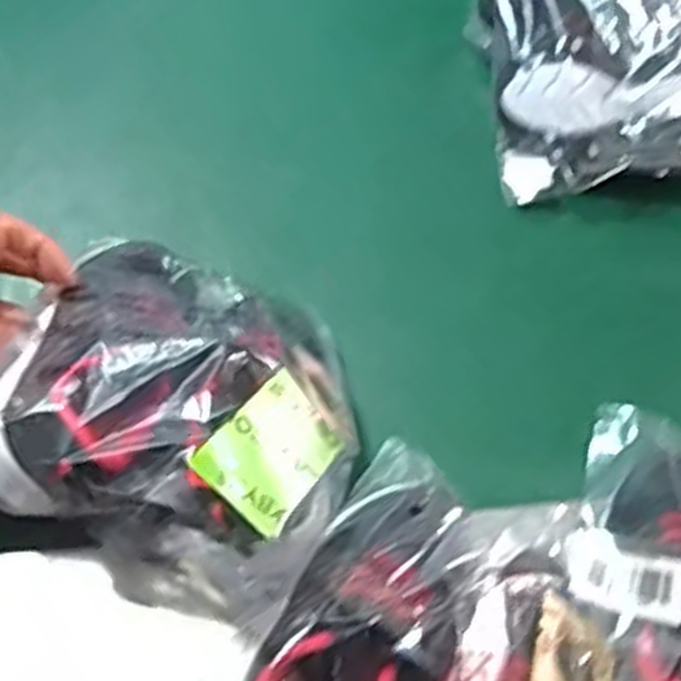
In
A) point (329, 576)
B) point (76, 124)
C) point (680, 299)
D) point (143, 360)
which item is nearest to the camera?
point (329, 576)

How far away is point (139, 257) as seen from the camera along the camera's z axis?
549mm

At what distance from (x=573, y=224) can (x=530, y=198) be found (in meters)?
0.03

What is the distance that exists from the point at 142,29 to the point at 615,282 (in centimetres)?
41.3

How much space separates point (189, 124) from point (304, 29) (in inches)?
5.02

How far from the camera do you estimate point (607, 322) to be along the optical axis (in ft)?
1.93

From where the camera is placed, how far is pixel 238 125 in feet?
2.35

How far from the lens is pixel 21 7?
0.76 metres

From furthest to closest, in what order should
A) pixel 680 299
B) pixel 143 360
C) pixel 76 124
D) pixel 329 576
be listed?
1. pixel 76 124
2. pixel 680 299
3. pixel 143 360
4. pixel 329 576

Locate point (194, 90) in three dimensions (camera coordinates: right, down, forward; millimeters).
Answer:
(-107, -185, 730)

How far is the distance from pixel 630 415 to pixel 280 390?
0.18 meters

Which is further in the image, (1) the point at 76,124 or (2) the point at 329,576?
(1) the point at 76,124

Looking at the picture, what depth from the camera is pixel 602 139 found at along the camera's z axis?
0.62m

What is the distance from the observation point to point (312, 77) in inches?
28.98

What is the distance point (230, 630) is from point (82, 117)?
1.321 feet

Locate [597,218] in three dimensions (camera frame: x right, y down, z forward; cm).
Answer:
(16.9, -8.0, 63.0)

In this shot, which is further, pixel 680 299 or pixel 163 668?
pixel 680 299

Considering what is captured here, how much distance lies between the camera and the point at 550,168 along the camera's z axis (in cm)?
63.7

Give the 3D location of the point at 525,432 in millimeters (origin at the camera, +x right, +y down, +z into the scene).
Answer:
(108, 53, 563)

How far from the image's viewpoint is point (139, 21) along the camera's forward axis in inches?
30.08

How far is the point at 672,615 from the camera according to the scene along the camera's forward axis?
399mm

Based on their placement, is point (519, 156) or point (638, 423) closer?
point (638, 423)

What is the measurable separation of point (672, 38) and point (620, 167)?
0.284ft
